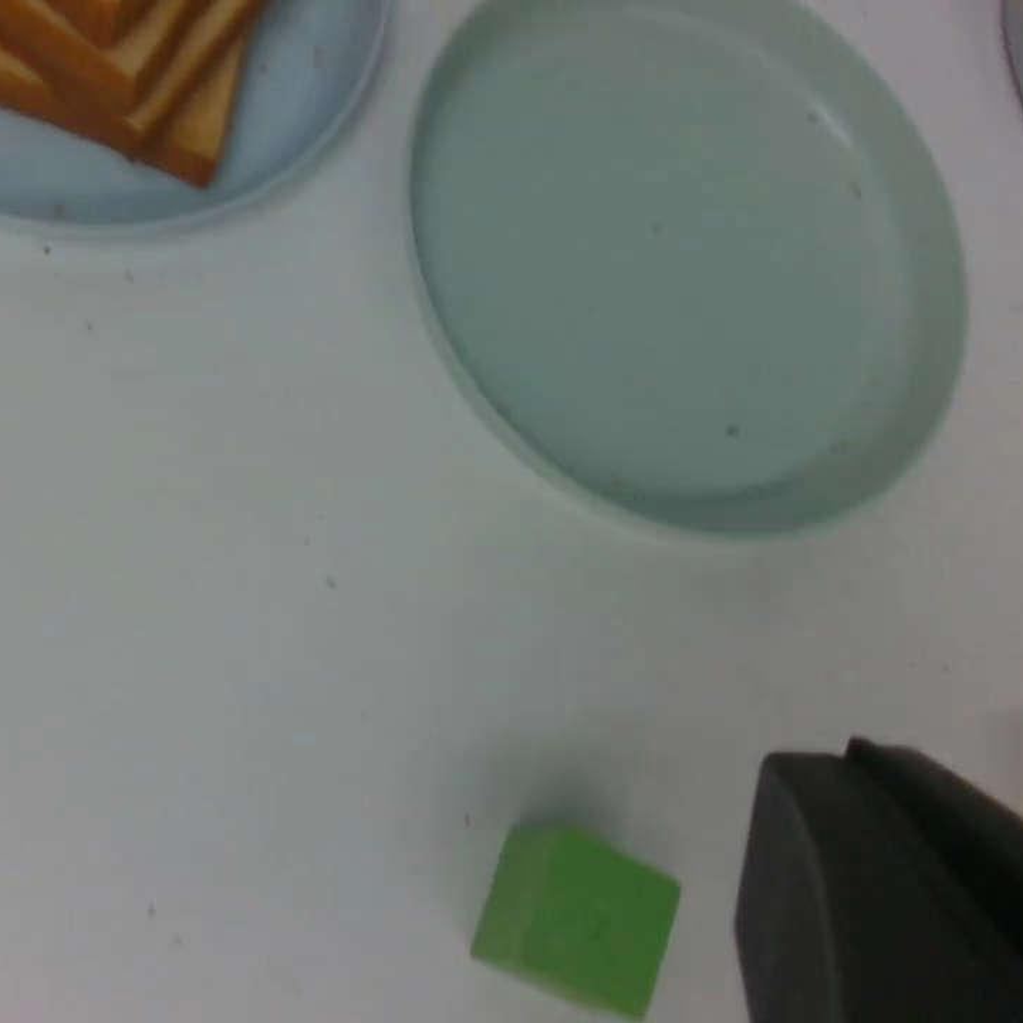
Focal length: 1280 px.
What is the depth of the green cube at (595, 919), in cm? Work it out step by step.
Actual size ≈ 4.6 cm
Edge pixels: (490, 885), (667, 943)
Apparent size = √((667 − 490)² + (943 − 885)²) = 186 px
Distance = focal length × actual size / apparent size = 1280 × 4.6 / 186 = 31.7 cm
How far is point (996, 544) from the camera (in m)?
0.412
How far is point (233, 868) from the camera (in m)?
0.323
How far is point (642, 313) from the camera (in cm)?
39.5
